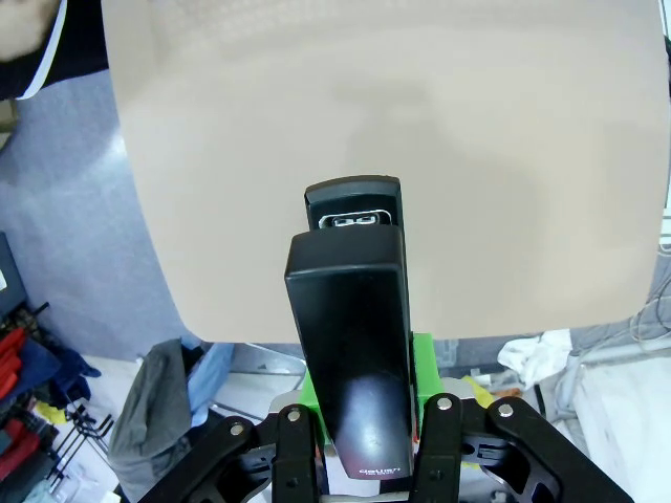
camera range to the table at (398, 104) (cm):
32.2
depth reading for the black stapler at (354, 326) (cm):
9.2
distance camera to the spot at (356, 208) (cm):
11.8
the spot at (45, 376) depth (from camera) (cm):
182.4
depth of the spot at (544, 239) (cm):
34.8
true distance the spot at (356, 208) to the table at (398, 104) (cm):
24.3
range the black stapler at (354, 326) to the spot at (536, 182) (cm):
31.3
closer to viewer the spot at (366, 69) vs the spot at (207, 148):
spot at (366, 69)
